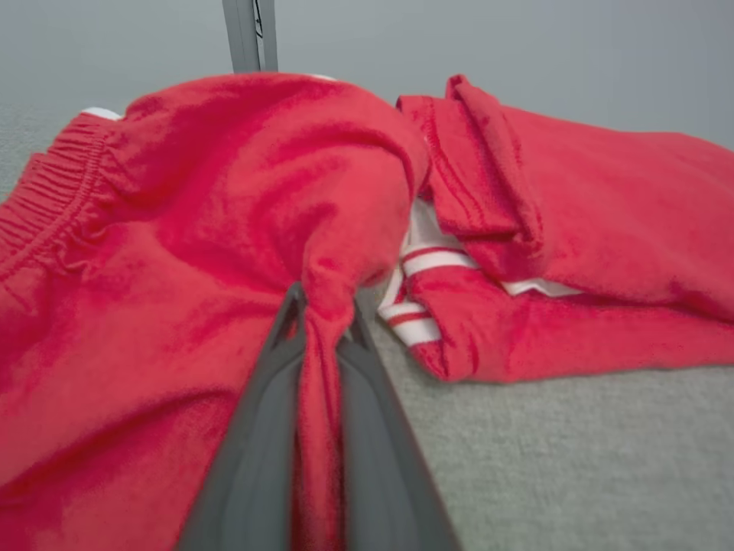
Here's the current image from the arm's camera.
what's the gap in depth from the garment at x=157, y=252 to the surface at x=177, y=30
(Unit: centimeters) 31.4
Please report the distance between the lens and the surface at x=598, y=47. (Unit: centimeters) 46.9
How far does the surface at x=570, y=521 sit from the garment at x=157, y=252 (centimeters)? 16.0
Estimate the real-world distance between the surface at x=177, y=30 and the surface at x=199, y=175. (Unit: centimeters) 45.1
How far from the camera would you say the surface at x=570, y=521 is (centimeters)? 10.8
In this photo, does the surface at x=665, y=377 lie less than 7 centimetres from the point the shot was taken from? Nope.
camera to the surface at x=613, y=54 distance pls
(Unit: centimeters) 47.4
